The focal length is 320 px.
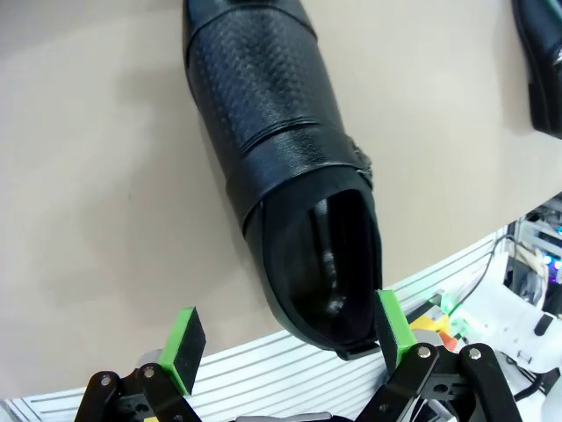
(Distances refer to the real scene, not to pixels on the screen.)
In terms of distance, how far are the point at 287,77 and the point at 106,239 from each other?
0.513 feet

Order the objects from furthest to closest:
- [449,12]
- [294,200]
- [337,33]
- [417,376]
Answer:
[449,12], [337,33], [294,200], [417,376]

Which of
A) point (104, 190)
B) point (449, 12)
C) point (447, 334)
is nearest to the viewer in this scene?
point (104, 190)

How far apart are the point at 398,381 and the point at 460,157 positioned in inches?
11.17

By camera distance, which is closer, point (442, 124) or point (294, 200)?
point (294, 200)

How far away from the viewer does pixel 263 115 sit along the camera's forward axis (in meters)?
0.14

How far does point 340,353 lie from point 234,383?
0.35m

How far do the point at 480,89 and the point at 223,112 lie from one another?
288 mm

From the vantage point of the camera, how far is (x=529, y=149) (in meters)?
0.35

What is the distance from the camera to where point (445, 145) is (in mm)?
281

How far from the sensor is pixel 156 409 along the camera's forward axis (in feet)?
0.24

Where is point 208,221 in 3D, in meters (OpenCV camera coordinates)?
(-0.052, 0.004, 0.220)

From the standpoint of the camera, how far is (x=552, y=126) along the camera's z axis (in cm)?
30.2

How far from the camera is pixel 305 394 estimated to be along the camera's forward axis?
523mm

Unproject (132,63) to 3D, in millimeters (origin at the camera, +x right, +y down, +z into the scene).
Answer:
(-95, -95, 168)

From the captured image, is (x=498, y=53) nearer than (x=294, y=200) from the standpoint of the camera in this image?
No

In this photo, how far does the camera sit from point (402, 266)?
1.007ft

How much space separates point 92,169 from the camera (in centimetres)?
17.9

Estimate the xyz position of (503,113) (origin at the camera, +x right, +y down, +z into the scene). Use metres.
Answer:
(0.265, -0.123, 0.305)

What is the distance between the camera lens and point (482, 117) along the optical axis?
0.29 meters

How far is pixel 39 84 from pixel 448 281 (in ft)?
2.20

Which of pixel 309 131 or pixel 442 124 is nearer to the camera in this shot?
pixel 309 131

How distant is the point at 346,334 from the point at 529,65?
0.42 m
